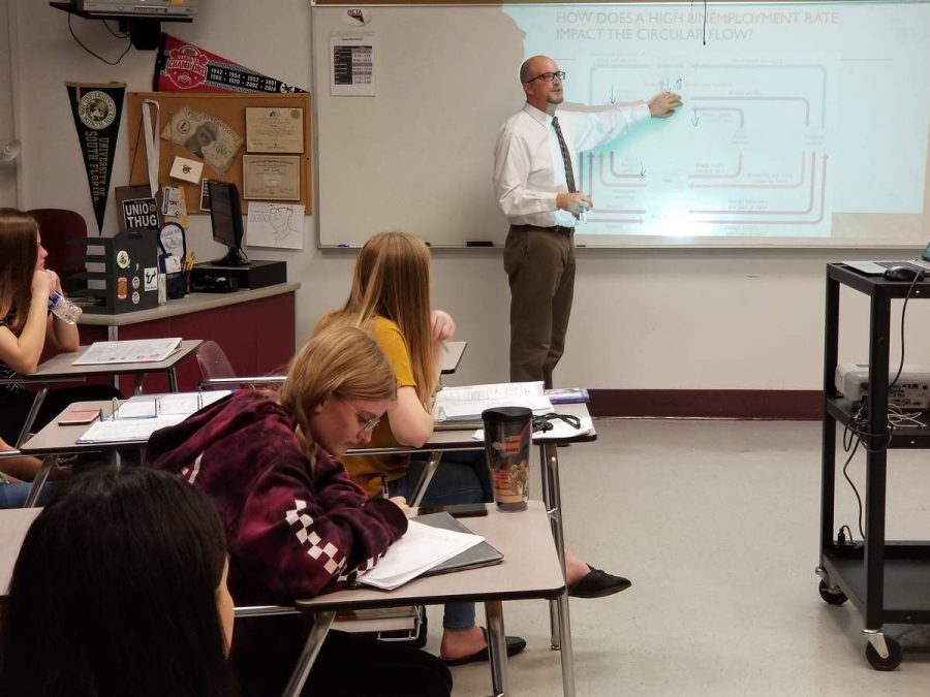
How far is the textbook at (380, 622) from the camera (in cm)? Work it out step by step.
Opposite edges: (330, 627), (420, 621)
Actual size ≈ 16.3 cm
Size in pixels = √((420 - 330)² + (627 - 621)²) = 90 px
Focal length ≈ 1080 px
Depth = focal length × actual size / size in pixels = 1080 × 16.3 / 90 = 195.6 cm
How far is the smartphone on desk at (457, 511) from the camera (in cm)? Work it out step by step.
Opposite edges: (418, 513), (487, 509)
Actual size ≈ 13.0 cm
Size in pixels = √((487 - 418)² + (513 - 509)²) = 69 px
Depth = focal length × actual size / size in pixels = 1080 × 13.0 / 69 = 203.5 cm
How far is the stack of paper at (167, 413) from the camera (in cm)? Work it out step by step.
Opposite edges: (77, 442), (231, 391)
Actual size ≈ 40.2 cm
Size in pixels = √((231 - 77)² + (442 - 391)²) = 162 px
Depth = focal length × actual size / size in pixels = 1080 × 40.2 / 162 = 268.0 cm
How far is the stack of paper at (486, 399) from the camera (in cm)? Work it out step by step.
Opposite edges: (435, 406), (549, 397)
Actual size ≈ 29.4 cm
Size in pixels = √((549 - 435)² + (406 - 397)²) = 114 px
Depth = focal length × actual size / size in pixels = 1080 × 29.4 / 114 = 278.5 cm
